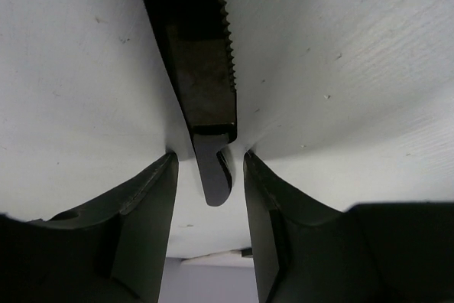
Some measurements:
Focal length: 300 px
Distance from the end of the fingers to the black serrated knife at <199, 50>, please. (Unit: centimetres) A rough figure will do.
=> 8
